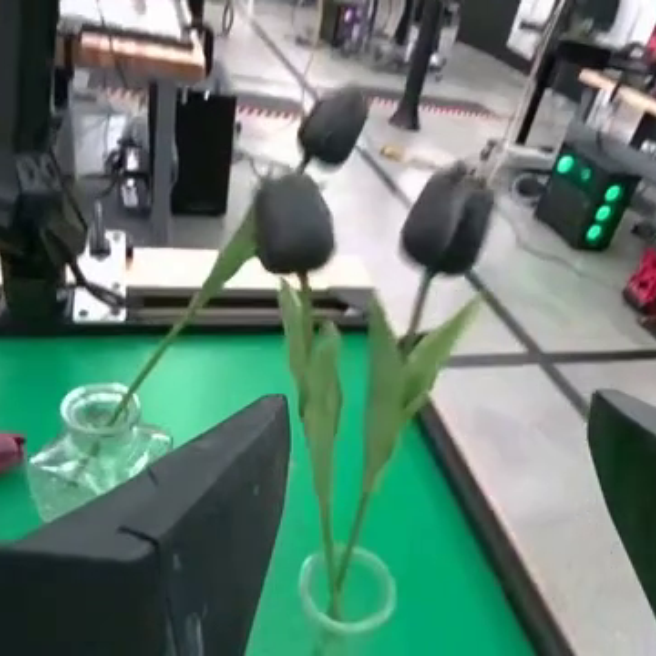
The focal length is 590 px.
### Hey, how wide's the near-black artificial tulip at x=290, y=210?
About 33 mm.

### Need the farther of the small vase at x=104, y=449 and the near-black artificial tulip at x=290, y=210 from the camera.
The small vase.

